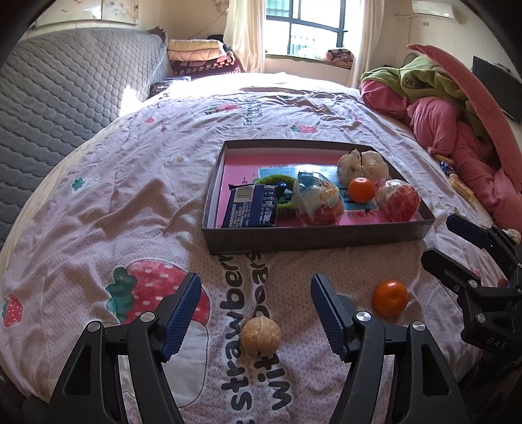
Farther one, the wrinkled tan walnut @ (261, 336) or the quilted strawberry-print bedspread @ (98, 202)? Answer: the quilted strawberry-print bedspread
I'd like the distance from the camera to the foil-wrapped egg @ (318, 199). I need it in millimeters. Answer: about 189 millimeters
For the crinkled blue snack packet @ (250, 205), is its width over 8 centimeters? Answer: no
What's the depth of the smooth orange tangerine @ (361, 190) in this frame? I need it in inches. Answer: about 9.7 inches
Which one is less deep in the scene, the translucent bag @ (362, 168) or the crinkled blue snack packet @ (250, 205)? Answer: the crinkled blue snack packet
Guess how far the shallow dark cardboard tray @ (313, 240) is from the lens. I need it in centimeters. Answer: about 20.2 centimeters
